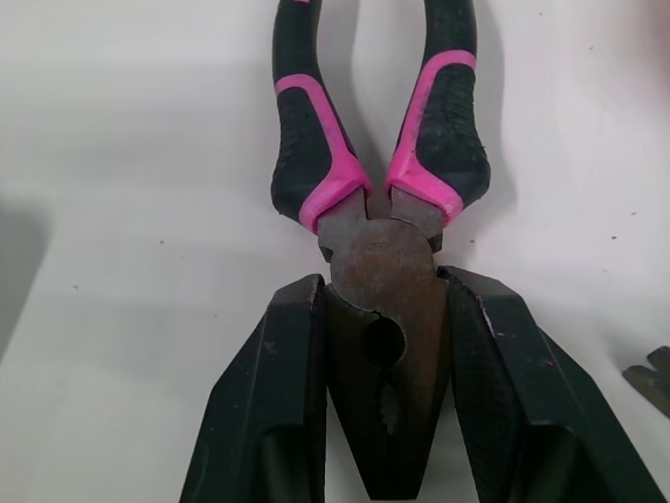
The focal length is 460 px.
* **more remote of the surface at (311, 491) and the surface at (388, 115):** The surface at (388, 115)
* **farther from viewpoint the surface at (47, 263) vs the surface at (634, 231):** The surface at (47, 263)
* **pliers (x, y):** (370, 232)
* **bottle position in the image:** Bottle not found
